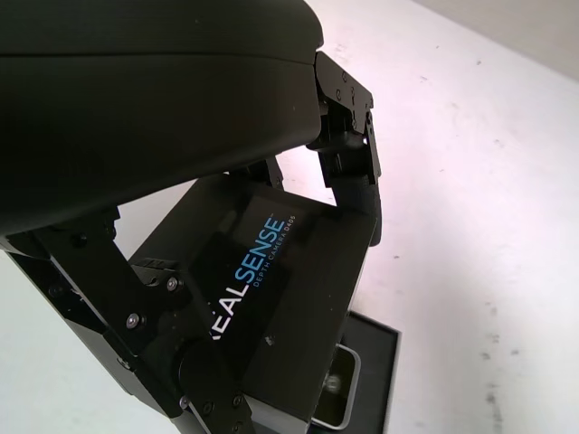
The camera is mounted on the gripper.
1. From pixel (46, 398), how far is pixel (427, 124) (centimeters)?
43.2 centimeters
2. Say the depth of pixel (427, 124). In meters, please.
0.427 meters
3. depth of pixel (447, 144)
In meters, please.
0.421 meters
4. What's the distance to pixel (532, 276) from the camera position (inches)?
14.4 inches
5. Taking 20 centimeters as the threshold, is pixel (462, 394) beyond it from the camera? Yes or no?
Yes
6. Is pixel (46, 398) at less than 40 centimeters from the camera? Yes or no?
Yes
